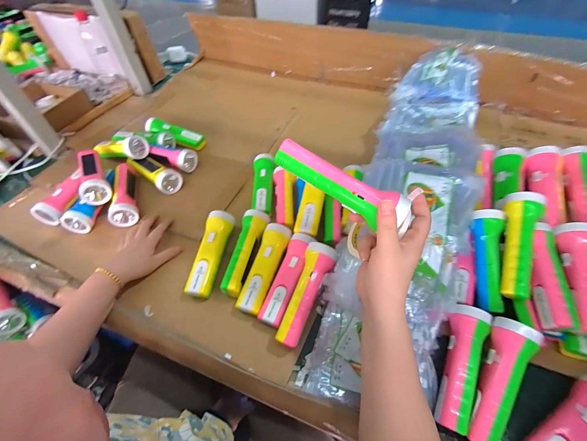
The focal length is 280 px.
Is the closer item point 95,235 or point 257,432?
point 257,432

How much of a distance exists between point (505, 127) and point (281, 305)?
0.873 metres

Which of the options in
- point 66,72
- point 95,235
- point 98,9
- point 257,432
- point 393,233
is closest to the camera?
point 393,233

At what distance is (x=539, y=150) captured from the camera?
529mm

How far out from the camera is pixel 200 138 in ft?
2.545

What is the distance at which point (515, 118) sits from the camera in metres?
0.867

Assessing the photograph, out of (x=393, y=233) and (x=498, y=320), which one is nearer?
(x=393, y=233)

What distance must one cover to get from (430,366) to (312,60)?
0.997 m

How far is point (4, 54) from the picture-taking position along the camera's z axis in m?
1.149

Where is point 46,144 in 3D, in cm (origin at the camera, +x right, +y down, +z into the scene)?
(-67.0, -20.6, 76.4)

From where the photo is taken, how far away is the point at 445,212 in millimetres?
435

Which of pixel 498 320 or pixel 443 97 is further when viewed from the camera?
pixel 443 97

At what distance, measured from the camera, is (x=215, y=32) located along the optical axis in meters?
1.052

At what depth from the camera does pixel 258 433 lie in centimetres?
49.6

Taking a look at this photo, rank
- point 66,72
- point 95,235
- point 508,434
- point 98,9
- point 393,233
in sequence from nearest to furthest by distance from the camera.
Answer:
point 393,233, point 508,434, point 95,235, point 98,9, point 66,72

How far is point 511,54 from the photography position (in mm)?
768

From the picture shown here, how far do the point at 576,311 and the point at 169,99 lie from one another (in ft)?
3.747

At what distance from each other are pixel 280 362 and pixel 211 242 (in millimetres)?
241

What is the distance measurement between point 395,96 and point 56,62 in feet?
4.798

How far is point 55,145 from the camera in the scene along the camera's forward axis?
30.55 inches

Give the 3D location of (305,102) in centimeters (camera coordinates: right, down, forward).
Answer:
(4.0, -38.9, 93.4)

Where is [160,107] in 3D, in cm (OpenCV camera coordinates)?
(-44.4, -37.8, 94.3)

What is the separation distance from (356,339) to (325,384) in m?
0.076
